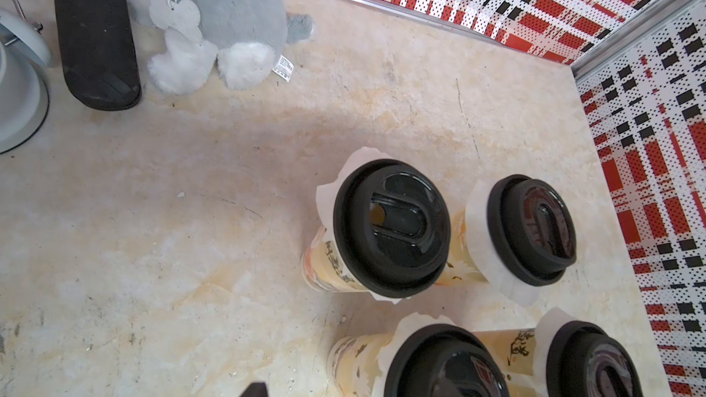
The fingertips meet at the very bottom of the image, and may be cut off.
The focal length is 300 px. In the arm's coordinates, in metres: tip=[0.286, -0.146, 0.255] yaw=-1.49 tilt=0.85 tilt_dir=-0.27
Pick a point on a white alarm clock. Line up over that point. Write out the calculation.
White alarm clock: pixel (0, 79)
Going straight down, the gripper lands at: (262, 352)
Error right in the image ≈ -0.235 m
Error up in the image ≈ 0.204 m
Image right, in the arm's axes = (cos(yaw), sin(yaw)) = (cos(-1.49), sin(-1.49)) = (0.081, -0.997)
Image up, in the arm's axes = (-sin(yaw), cos(yaw)) = (0.997, 0.081)
Move = error right × image right + error up × image up = -0.235 × (0.081, -0.997) + 0.204 × (0.997, 0.081) = (0.184, 0.251) m
Target = tip + move = (0.286, -0.146) + (0.184, 0.251) = (0.470, 0.105) m
Distance to move = √(0.184² + 0.251²) = 0.311 m
Lined up before moving (within 0.02 m)? 0.311 ≥ 0.02, so no
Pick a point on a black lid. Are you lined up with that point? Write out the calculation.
Black lid: pixel (392, 215)
Going straight down, the gripper lands at: (262, 352)
Error right in the image ≈ 0.054 m
Error up in the image ≈ 0.086 m
Image right, in the arm's axes = (cos(yaw), sin(yaw)) = (cos(-1.49), sin(-1.49)) = (0.081, -0.997)
Image up, in the arm's axes = (-sin(yaw), cos(yaw)) = (0.997, 0.081)
Move = error right × image right + error up × image up = 0.054 × (0.081, -0.997) + 0.086 × (0.997, 0.081) = (0.090, -0.047) m
Target = tip + move = (0.286, -0.146) + (0.090, -0.047) = (0.376, -0.193) m
Distance to move = √(0.090² + (-0.047)²) = 0.102 m
Lined up (within 0.02 m)? 0.102 ≥ 0.02, so no
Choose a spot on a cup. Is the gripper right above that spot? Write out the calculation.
Cup: pixel (571, 375)
Going straight down, the gripper lands at: (262, 352)
Error right in the image ≈ 0.203 m
Error up in the image ≈ -0.010 m
Image right, in the arm's axes = (cos(yaw), sin(yaw)) = (cos(-1.49), sin(-1.49)) = (0.081, -0.997)
Image up, in the arm's axes = (-sin(yaw), cos(yaw)) = (0.997, 0.081)
Move = error right × image right + error up × image up = 0.203 × (0.081, -0.997) + (-0.010) × (0.997, 0.081) = (0.006, -0.203) m
Target = tip + move = (0.286, -0.146) + (0.006, -0.203) = (0.292, -0.349) m
Distance to move = √(0.006² + (-0.203)²) = 0.203 m
Lined up (within 0.02 m)? 0.203 ≥ 0.02, so no
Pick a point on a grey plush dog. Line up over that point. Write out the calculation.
Grey plush dog: pixel (247, 27)
Going straight down, the gripper lands at: (262, 352)
Error right in the image ≈ -0.052 m
Error up in the image ≈ 0.303 m
Image right, in the arm's axes = (cos(yaw), sin(yaw)) = (cos(-1.49), sin(-1.49)) = (0.081, -0.997)
Image up, in the arm's axes = (-sin(yaw), cos(yaw)) = (0.997, 0.081)
Move = error right × image right + error up × image up = -0.052 × (0.081, -0.997) + 0.303 × (0.997, 0.081) = (0.298, 0.076) m
Target = tip + move = (0.286, -0.146) + (0.298, 0.076) = (0.584, -0.070) m
Distance to move = √(0.298² + 0.076²) = 0.308 m
Lined up before moving (within 0.02 m)? 0.308 ≥ 0.02, so no
